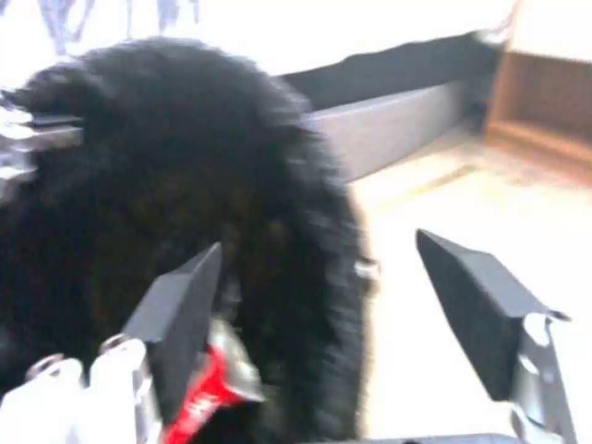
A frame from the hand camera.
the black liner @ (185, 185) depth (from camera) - 27.0 centimetres
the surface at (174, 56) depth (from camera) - 21.0 centimetres
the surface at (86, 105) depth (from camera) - 21.1 centimetres
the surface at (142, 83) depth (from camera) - 21.6 centimetres
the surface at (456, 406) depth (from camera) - 45.8 centimetres
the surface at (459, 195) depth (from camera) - 94.8 centimetres
